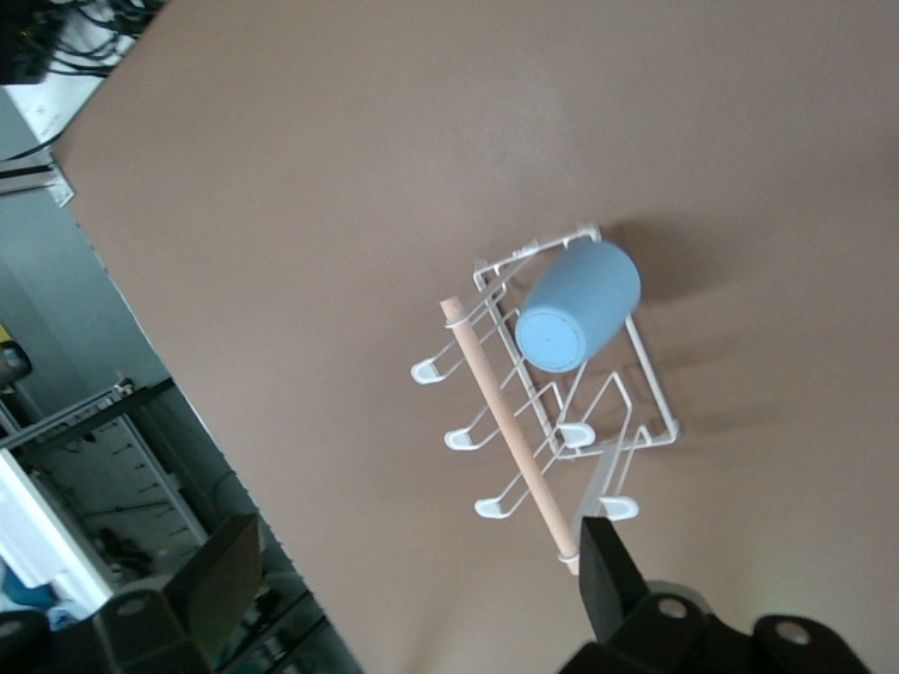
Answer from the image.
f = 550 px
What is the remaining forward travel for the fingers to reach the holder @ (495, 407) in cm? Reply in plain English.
The approach-axis offset between the TCP and the holder is 24.2 cm.
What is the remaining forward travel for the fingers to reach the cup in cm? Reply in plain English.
The approach-axis offset between the TCP and the cup is 21.3 cm.
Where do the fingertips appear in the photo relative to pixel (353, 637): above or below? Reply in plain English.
In the photo, the fingertips are above pixel (353, 637).
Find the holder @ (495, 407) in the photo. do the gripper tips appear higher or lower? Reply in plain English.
The gripper tips are lower in the photo.
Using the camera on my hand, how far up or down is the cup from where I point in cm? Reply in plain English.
In the wrist camera image, the vertical offset of the cup from the gripper's pointing line is 6.8 cm up.
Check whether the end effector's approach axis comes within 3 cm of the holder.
nope
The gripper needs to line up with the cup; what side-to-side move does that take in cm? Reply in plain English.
The horizontal offset in the image from the tool tip to the cup is 9.4 cm right.
